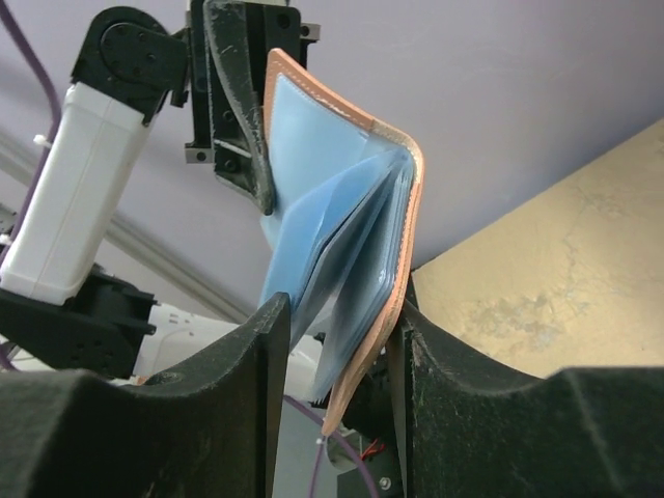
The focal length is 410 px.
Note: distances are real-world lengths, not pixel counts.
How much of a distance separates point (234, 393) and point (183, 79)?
28.5cm

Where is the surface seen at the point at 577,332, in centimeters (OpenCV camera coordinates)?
(26.5, 8.7, 44.9)

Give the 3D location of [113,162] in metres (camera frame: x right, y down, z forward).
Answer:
(-0.175, -0.072, 0.314)

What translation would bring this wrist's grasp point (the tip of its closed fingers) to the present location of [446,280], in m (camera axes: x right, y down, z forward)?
(0.172, 0.026, 0.495)

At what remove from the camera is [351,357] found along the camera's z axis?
12.6cm

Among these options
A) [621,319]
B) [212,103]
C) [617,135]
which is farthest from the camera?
[617,135]

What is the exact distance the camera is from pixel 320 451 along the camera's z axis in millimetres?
579

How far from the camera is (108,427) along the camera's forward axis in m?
0.040

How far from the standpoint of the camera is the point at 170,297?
76.0 cm

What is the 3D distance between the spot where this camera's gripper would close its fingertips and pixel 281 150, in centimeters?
7.3

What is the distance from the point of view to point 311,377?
1.479 feet

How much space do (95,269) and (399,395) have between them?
38.9 centimetres

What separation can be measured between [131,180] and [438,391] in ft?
2.263

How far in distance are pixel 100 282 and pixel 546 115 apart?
599 millimetres

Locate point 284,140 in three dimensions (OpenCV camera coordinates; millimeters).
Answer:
(-23, -49, 174)

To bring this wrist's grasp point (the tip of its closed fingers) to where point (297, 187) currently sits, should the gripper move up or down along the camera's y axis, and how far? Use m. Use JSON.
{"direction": "up", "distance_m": 0.044}

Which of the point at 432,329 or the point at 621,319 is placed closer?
the point at 432,329

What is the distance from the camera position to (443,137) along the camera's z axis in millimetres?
600

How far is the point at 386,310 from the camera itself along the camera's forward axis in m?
0.112

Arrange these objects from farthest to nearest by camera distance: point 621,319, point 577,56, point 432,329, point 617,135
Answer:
1. point 617,135
2. point 577,56
3. point 621,319
4. point 432,329

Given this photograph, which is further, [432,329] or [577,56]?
[577,56]

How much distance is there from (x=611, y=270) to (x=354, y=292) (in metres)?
0.455

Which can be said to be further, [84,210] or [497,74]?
[497,74]

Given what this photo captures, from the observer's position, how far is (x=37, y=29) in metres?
0.511

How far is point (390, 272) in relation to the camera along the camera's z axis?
112mm

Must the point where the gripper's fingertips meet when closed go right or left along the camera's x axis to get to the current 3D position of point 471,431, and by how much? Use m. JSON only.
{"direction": "right", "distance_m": 0.019}

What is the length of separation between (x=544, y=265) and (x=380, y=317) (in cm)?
49.5
